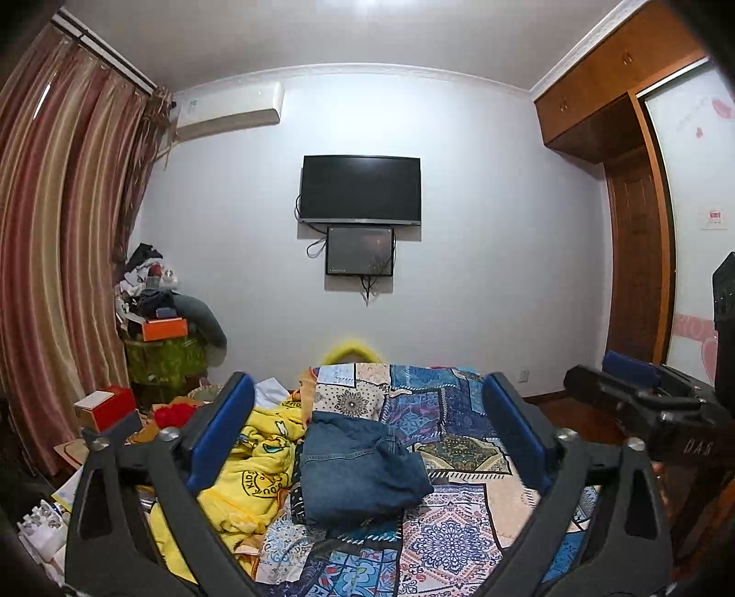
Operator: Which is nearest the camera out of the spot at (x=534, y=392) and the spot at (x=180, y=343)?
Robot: That would be the spot at (x=180, y=343).
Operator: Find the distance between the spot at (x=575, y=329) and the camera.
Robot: It's 180cm away.
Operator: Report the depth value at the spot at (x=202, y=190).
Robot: Close to 162cm.
